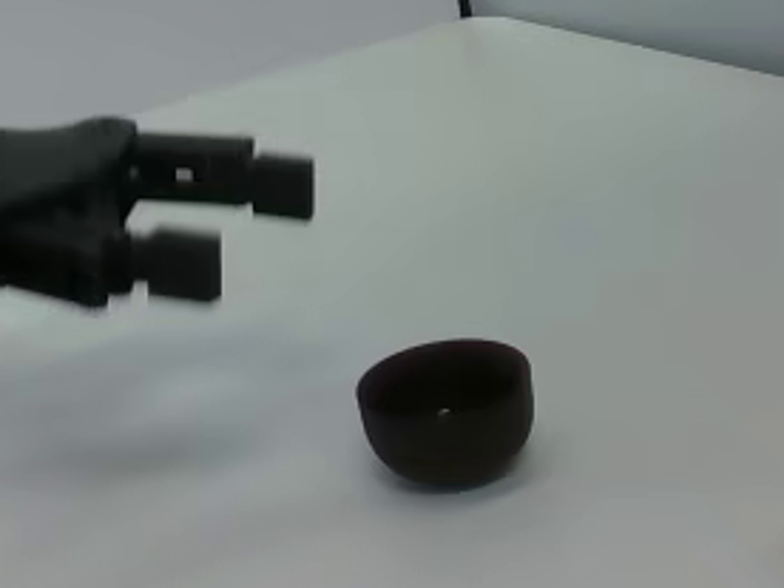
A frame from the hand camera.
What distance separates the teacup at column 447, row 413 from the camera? 48.1 centimeters.
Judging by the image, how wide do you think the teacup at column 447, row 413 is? 4.8 centimeters.
